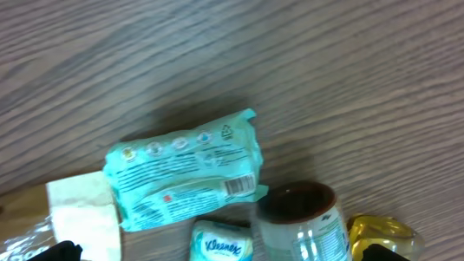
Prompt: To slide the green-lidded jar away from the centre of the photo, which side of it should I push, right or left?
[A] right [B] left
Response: [B] left

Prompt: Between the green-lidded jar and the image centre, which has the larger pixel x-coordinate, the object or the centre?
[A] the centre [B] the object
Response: [B] the object

